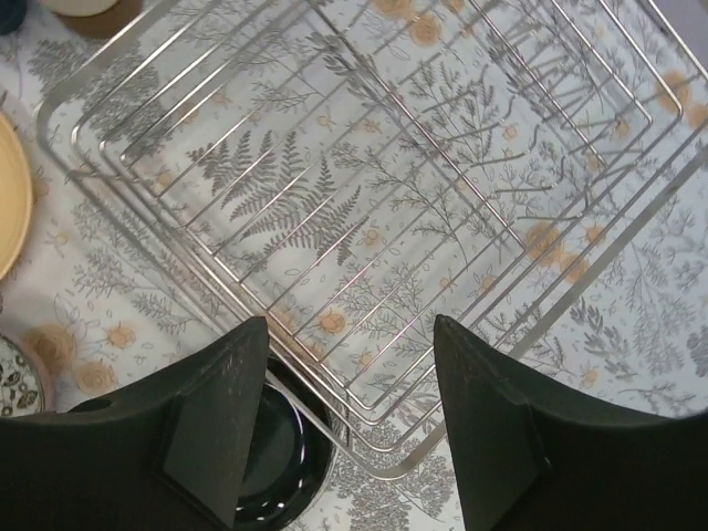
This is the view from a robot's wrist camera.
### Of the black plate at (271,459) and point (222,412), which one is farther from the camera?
black plate at (271,459)

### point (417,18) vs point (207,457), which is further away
point (417,18)

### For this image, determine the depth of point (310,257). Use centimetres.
37.2

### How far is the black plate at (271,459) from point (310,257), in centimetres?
16.9

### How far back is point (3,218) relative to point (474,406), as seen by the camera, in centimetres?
22.9

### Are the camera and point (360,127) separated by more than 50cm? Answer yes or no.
No.

